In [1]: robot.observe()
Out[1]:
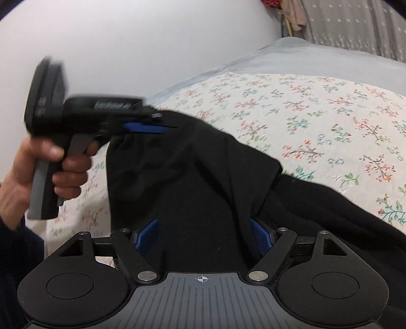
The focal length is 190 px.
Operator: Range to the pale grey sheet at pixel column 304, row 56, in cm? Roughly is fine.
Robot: It's roughly 65 centimetres from the lens.
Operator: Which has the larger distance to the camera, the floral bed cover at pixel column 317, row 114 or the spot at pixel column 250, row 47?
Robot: The spot at pixel column 250, row 47, it's more distant.
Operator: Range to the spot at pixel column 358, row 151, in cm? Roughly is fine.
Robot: 19 centimetres.
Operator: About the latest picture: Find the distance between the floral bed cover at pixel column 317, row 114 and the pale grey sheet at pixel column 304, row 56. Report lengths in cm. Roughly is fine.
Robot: 62 centimetres or so.
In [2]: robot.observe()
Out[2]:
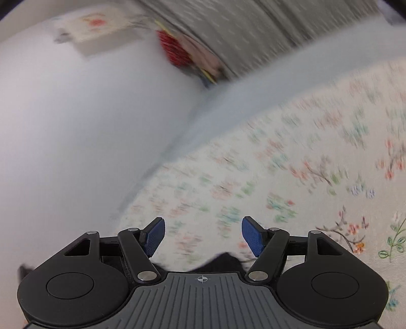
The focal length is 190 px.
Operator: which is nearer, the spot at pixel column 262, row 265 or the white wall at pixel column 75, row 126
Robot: The closer one is the spot at pixel column 262, row 265.
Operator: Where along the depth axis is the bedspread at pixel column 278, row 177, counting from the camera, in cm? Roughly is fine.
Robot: 23 centimetres.
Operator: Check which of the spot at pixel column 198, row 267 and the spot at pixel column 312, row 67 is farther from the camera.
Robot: My answer is the spot at pixel column 312, row 67.
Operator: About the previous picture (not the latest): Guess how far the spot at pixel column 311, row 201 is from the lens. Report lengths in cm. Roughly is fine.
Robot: I'd say 15 centimetres.
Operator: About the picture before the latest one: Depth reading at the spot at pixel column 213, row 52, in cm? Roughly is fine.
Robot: Its depth is about 139 centimetres.
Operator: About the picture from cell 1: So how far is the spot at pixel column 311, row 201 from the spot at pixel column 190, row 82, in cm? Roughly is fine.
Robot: Estimated: 71 centimetres.
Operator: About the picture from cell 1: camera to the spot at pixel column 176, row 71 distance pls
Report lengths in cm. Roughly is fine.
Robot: Its depth is about 130 centimetres.
